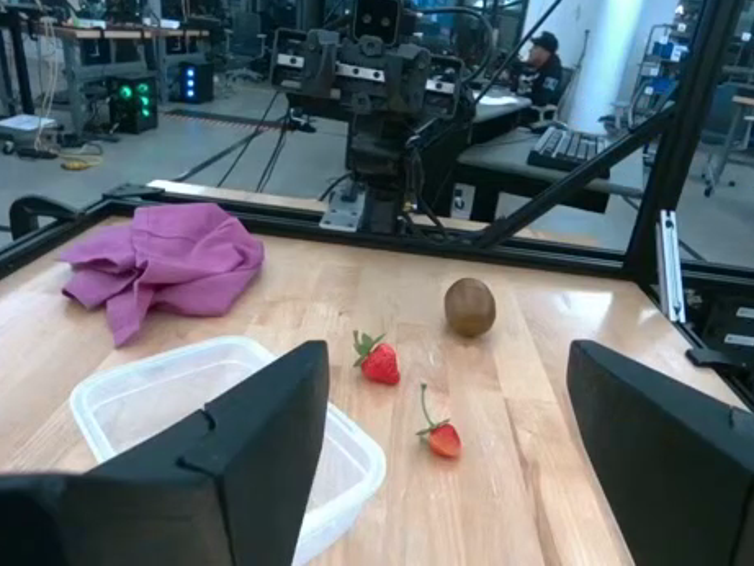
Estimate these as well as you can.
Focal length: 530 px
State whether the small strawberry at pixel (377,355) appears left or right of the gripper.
Left
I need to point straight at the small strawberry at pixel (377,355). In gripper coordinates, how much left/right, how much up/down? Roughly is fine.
3 centimetres to the left / 16 centimetres down
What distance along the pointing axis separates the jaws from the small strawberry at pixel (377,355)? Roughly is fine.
Approx. 30 centimetres
